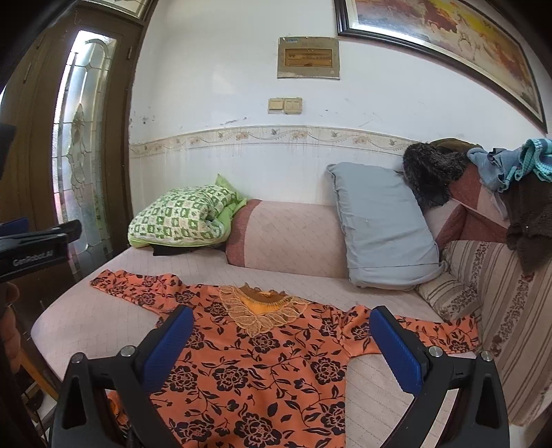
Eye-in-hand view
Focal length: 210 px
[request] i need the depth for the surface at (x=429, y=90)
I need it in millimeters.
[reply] ~659 millimeters
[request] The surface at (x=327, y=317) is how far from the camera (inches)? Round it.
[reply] ~21 inches
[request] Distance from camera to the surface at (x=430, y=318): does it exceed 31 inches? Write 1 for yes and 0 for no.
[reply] 0
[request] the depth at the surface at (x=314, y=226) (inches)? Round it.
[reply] ~32 inches
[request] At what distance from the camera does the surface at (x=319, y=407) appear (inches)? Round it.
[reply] ~12 inches
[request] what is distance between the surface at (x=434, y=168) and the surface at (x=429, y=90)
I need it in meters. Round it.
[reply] ~0.49 meters
